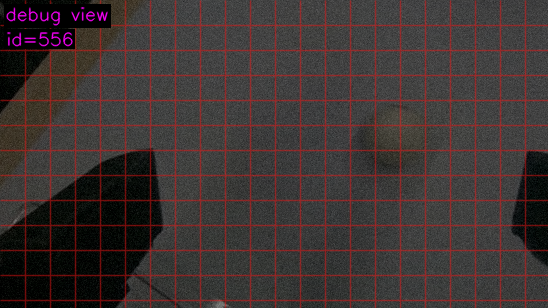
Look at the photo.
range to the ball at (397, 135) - 0.229 m
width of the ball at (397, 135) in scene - 0.041 m
